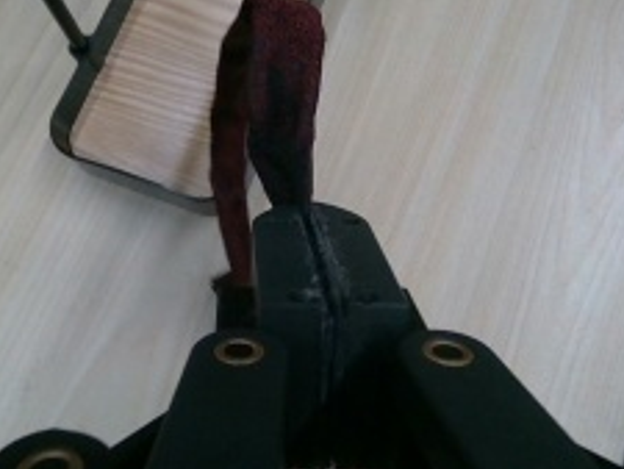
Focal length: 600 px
As for the surface at 59,237 and the surface at 395,431, the farther away is the surface at 59,237.
From where the picture was taken, the surface at 489,342 is about 287 mm away.
The z-distance from the camera to the surface at 67,342 is 283 mm.
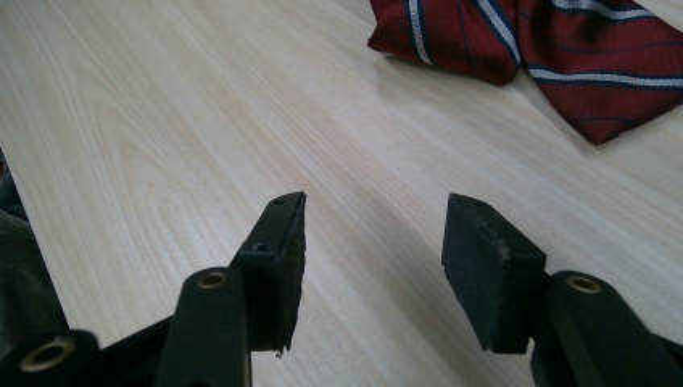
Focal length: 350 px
As for the surface at 57,118 and the surface at 403,202, the farther away is the surface at 57,118.
From where the picture was taken, the surface at 206,218 is about 172 mm away.
The z-distance from the camera to the surface at 29,124 is 230 mm.
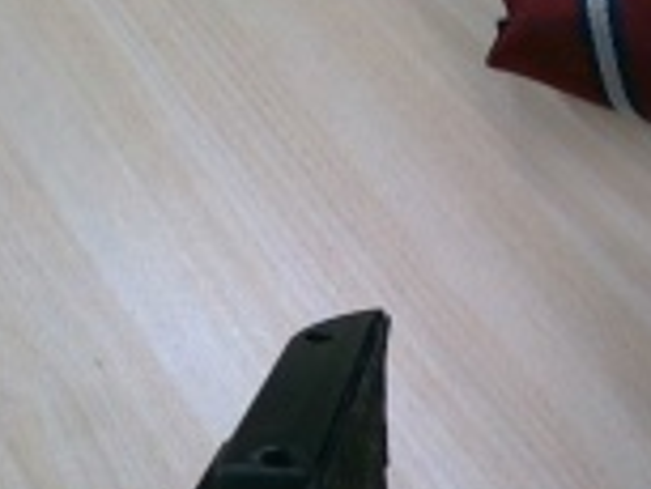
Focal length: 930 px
As for the surface at 91,78 and the surface at 538,197, the farther away is the surface at 91,78.
From where the picture was taken, the surface at 274,116 is about 204 mm away.
The z-distance from the camera to the surface at 125,325 is 206 mm.
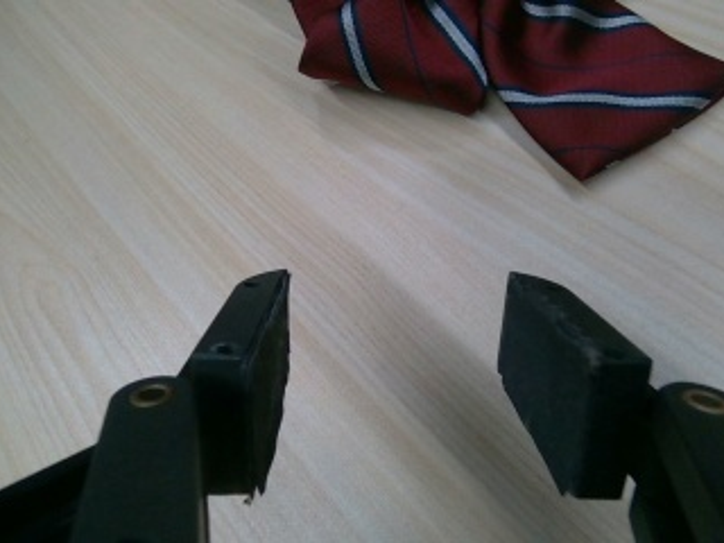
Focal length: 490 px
As for the surface at 306,449 and the surface at 496,136, the farther away is the surface at 496,136.
From where the picture was taken, the surface at 593,168 is about 152 mm away.
The z-distance from the camera to the surface at 166,30 is 226 mm.
